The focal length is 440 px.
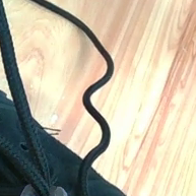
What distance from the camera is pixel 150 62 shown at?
0.33 metres

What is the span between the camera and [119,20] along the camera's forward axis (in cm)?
31.9

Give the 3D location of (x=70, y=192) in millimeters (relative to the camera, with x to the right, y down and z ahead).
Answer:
(-11, 37, 171)

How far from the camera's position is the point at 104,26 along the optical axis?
0.31 metres

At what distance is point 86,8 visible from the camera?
30.4 cm

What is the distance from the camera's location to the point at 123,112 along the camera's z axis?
1.009 ft

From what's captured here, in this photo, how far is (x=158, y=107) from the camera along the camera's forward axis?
327mm

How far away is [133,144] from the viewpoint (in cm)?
30.8

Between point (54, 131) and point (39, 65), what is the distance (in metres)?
0.04

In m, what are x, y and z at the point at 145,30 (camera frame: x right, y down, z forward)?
(0.033, -0.049, 0.332)

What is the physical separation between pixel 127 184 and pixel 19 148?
147 mm

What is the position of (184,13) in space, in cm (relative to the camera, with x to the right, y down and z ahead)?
(6.6, -6.4, 35.9)

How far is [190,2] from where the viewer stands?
365 mm

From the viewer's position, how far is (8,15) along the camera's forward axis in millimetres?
268
